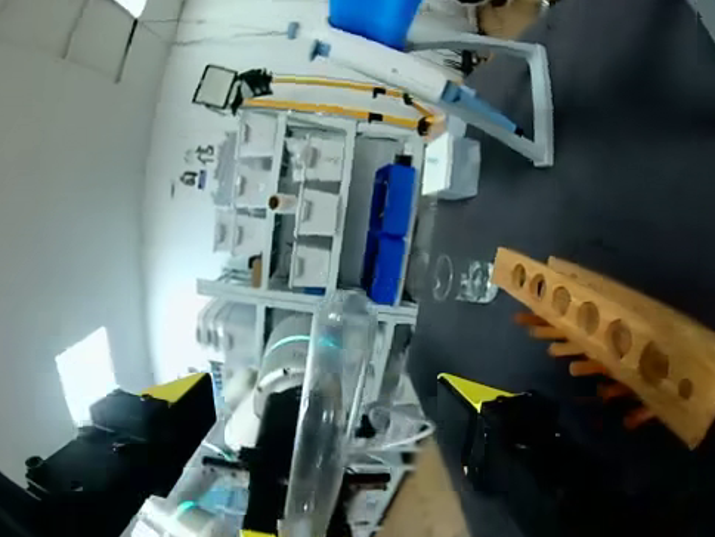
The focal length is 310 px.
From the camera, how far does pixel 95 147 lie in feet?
4.648

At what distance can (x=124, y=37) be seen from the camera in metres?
1.283

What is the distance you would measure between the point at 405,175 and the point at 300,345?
1.584m

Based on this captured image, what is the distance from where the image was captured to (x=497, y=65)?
405 mm

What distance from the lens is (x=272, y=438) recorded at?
0.620 ft

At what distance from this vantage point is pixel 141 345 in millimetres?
2391

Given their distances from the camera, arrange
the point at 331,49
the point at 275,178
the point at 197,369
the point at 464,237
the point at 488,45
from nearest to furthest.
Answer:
1. the point at 331,49
2. the point at 488,45
3. the point at 464,237
4. the point at 275,178
5. the point at 197,369

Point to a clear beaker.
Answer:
(458, 280)

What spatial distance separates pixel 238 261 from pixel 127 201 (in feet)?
3.532

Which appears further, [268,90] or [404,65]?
[268,90]

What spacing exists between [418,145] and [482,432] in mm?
1939

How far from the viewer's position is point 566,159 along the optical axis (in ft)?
0.893

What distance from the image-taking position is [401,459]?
2.380 meters

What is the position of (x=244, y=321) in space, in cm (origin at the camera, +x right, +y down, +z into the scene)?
(-75.8, 36.1, 198.9)

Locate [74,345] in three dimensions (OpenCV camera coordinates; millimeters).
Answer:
(-1894, 532, 1410)

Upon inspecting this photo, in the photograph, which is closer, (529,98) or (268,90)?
(529,98)

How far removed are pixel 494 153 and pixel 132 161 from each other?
2.565m

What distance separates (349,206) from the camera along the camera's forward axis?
2331 mm
